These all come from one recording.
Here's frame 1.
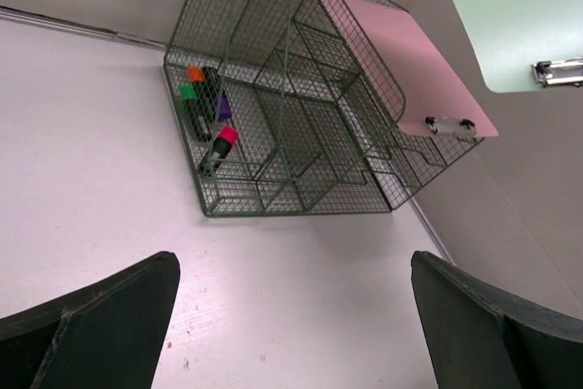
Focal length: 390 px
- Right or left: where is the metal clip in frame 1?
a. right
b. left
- a. right
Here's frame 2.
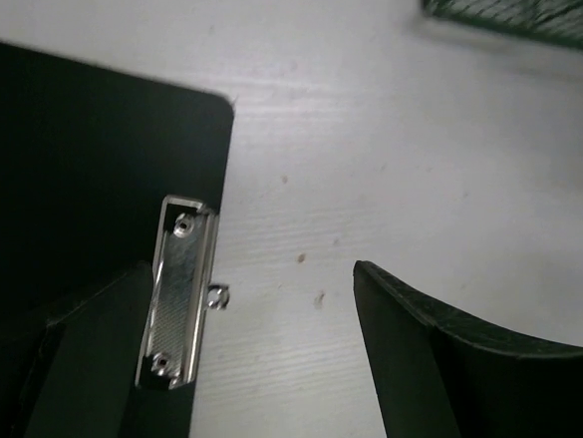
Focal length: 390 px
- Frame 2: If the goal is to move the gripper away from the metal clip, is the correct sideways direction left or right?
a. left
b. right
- b. right
